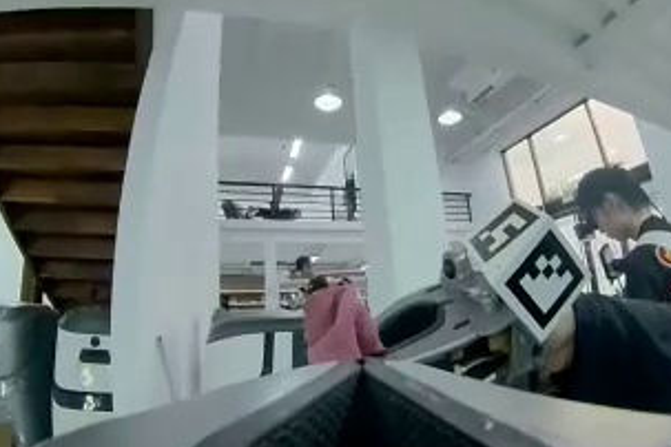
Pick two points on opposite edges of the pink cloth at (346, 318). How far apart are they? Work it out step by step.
Real size ≈ 4.7 cm
Edges: (307, 322), (371, 316)
Apparent size = √((371 - 307)² + (322 - 316)²) = 64 px
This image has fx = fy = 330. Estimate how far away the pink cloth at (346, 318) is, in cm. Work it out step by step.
Depth = focal length · real size / apparent size = 330 · 4.7 / 64 = 24.2 cm
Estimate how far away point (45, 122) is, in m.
1.566
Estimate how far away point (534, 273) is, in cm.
20.4
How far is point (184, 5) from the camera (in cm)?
128.0
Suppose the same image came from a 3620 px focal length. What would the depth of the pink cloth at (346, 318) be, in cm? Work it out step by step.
Depth = focal length · real size / apparent size = 3620 · 4.7 / 64 = 265.8 cm
